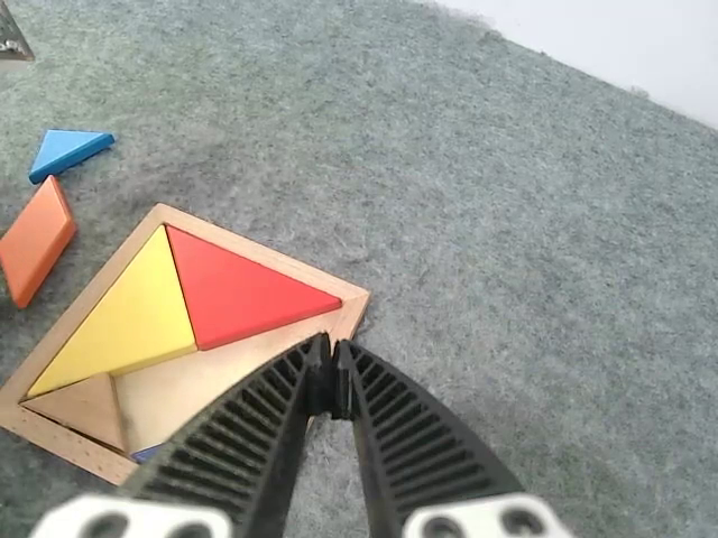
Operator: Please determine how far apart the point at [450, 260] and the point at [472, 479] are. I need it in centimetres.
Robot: Approximately 19.5 cm.
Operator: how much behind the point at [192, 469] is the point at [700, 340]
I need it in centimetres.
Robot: Approximately 18.1 cm.
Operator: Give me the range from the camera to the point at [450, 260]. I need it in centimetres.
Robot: Approximately 27.6 cm.
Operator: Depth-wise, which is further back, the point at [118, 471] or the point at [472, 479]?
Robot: The point at [118, 471].
